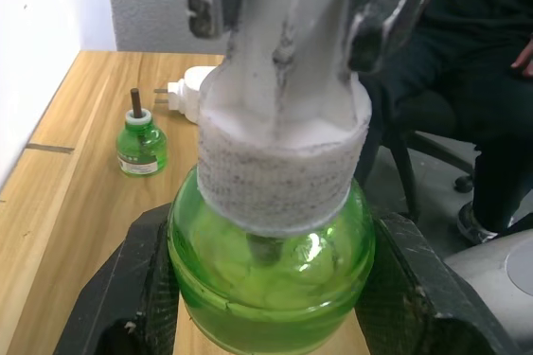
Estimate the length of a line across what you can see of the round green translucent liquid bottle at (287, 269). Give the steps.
Real size ≈ 3.7 cm
Endpoints: (171, 258), (368, 277)
Size in the image = √((368 − 171)² + (277 − 258)²) = 198 px
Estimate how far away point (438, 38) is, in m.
0.898
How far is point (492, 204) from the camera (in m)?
0.924
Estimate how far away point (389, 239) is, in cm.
7.0
